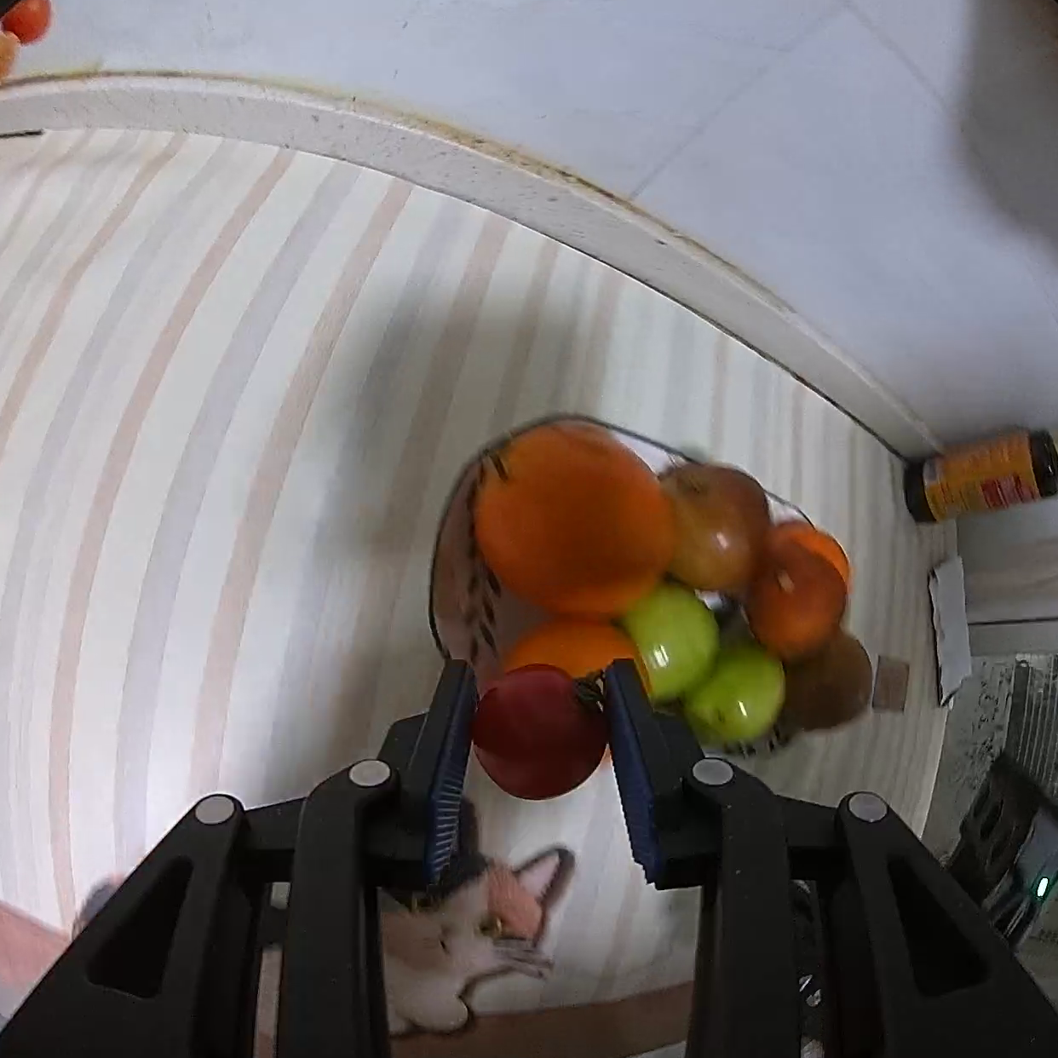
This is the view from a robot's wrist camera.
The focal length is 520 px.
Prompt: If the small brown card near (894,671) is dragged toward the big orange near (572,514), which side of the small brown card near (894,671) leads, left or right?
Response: left

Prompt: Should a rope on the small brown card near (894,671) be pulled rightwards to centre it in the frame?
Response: no

